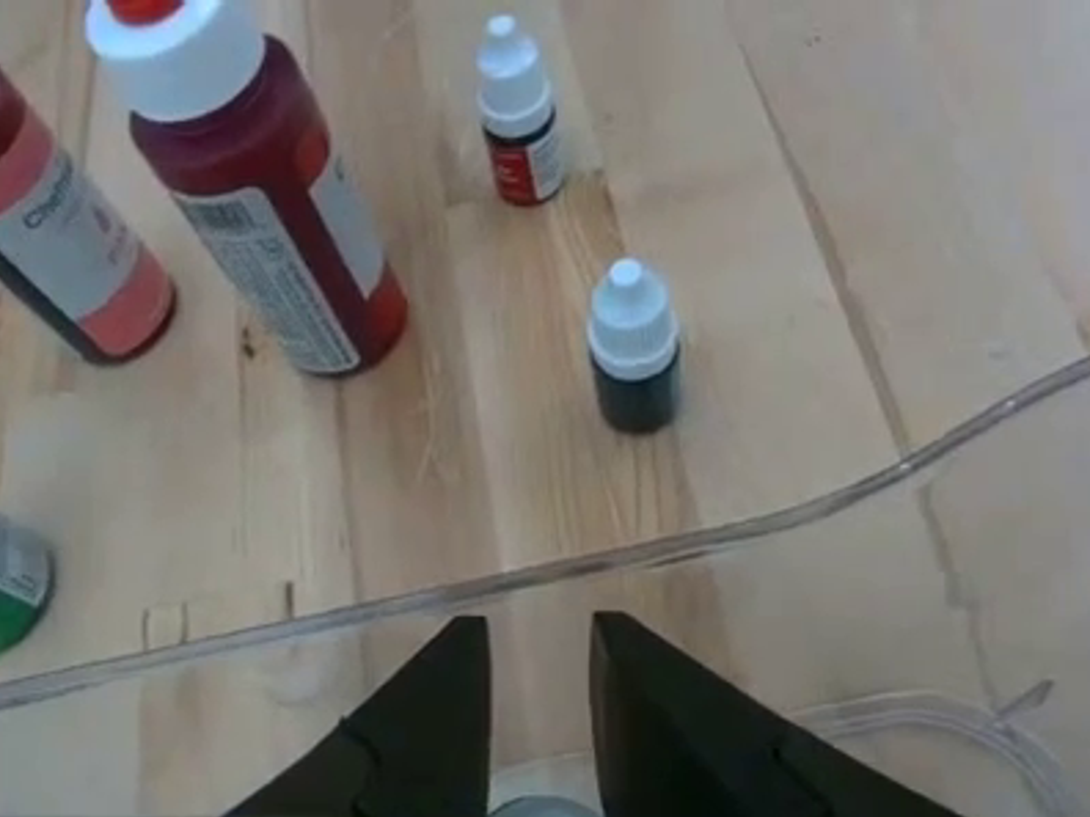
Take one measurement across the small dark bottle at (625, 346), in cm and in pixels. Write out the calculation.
Real span ≈ 1.8 cm
Opposite edges: (590, 346), (678, 346)
Span in pixels = 678 - 590 = 88 px
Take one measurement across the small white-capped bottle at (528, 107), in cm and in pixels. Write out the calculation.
Real span ≈ 1.7 cm
Opposite edges: (483, 115), (554, 103)
Span in pixels = √((554 - 483)² + (115 - 103)²) = 72 px
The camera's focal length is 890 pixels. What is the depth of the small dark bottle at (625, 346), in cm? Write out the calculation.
Depth = focal length · real span / span in pixels = 890 · 1.8 / 88 = 18.2 cm
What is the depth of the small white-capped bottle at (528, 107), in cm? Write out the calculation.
Depth = focal length · real span / span in pixels = 890 · 1.7 / 72 = 21.0 cm
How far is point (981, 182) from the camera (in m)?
0.212
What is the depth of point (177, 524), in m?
0.223
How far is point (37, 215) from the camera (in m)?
0.202
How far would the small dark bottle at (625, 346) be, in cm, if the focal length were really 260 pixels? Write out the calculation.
Depth = focal length · real span / span in pixels = 260 · 1.8 / 88 = 5.3 cm
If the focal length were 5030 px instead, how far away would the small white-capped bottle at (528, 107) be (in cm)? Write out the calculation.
Depth = focal length · real span / span in pixels = 5030 · 1.7 / 72 = 118.8 cm
